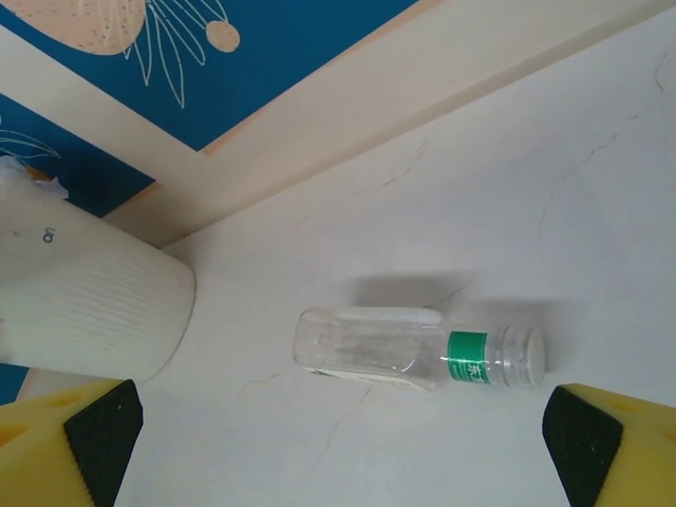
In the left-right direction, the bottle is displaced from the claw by 49 millimetres to the right.
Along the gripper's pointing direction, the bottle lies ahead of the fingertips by 199 millimetres.
